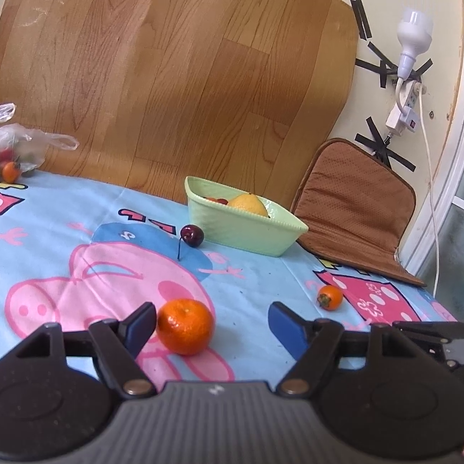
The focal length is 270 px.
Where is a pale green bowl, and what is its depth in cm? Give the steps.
Pixel: (228, 226)
Edges: (187, 204), (298, 237)
Apparent span = sqrt((298 - 187)**2 + (237 - 204)**2) = 116 px
Physical span ~ 14.9 cm
Depth = focal length * physical span / apparent span = 270 * 14.9 / 116 = 34.7 cm
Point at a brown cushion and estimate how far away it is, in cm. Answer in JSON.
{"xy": [357, 207], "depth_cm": 54.2}
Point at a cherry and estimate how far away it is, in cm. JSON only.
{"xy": [192, 236], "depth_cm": 29.8}
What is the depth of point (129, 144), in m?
0.445
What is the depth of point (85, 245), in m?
0.231
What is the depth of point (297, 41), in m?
0.370
